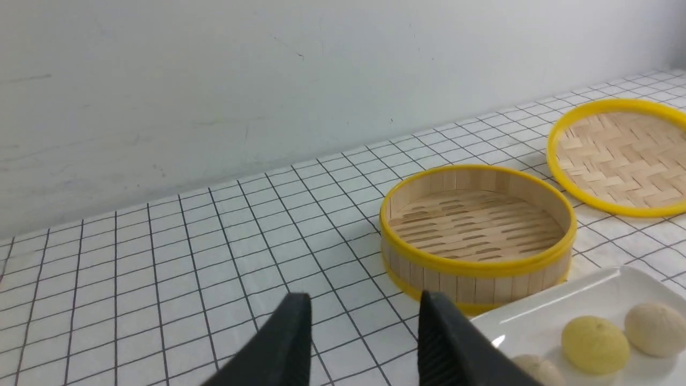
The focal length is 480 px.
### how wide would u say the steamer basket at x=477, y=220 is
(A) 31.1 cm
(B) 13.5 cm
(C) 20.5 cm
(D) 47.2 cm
C

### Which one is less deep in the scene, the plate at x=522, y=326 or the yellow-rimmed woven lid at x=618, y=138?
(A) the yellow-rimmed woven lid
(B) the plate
B

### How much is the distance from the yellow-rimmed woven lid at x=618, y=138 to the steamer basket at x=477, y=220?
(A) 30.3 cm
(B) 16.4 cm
A

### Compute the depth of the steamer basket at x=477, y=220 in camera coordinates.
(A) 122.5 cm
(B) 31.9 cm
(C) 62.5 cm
C

